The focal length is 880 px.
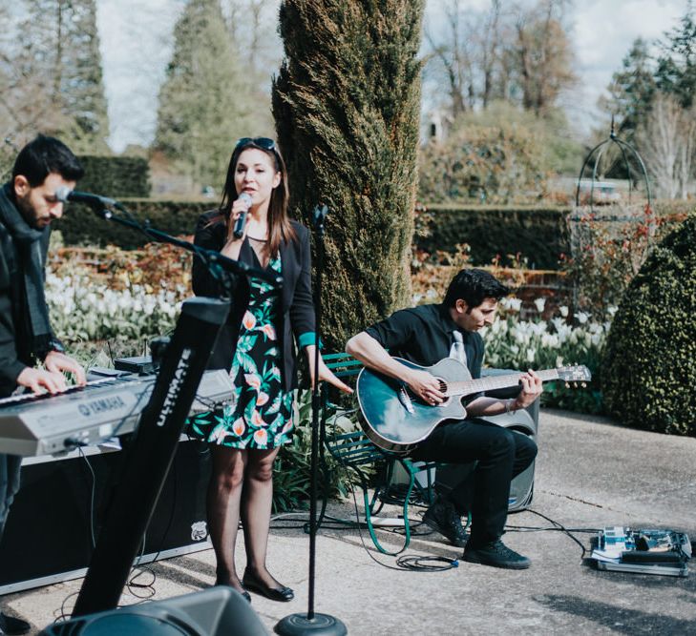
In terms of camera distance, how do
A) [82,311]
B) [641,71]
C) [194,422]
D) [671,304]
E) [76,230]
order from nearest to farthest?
1. [194,422]
2. [671,304]
3. [82,311]
4. [76,230]
5. [641,71]

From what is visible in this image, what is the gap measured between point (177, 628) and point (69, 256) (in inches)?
464

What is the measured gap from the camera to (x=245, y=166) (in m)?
3.45

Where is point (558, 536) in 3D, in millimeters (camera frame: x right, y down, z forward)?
(1080, 1124, 4539)

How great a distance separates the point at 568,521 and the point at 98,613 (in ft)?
10.6

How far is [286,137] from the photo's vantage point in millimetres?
5551

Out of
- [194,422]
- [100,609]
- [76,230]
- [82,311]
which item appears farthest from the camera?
[76,230]

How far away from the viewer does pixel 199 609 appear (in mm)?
2314

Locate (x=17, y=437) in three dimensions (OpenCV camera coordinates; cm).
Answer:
(-84, 30, 224)

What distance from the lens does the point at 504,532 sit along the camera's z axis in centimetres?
452

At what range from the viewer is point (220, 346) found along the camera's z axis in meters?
3.36

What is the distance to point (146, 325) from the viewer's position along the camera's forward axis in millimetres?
7965

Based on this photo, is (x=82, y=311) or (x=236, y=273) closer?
(x=236, y=273)

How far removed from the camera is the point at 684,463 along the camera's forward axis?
5.88 metres

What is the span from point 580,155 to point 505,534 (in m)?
37.1

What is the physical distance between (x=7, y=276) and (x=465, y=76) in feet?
125

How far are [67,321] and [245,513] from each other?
494 centimetres

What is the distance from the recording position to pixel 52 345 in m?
2.89

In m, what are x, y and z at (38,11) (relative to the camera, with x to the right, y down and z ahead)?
(-9.52, -9.43, 27.16)

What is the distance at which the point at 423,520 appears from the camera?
177 inches

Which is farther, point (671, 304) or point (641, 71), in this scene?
point (641, 71)

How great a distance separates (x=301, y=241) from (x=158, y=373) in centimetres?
143

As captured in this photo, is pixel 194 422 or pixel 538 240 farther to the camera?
pixel 538 240
